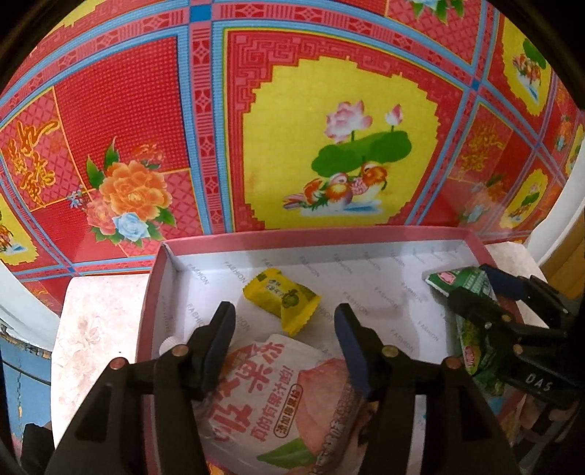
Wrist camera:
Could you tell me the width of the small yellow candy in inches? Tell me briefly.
About 0.9 inches across.
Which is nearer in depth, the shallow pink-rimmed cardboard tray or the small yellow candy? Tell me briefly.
The small yellow candy, it seems.
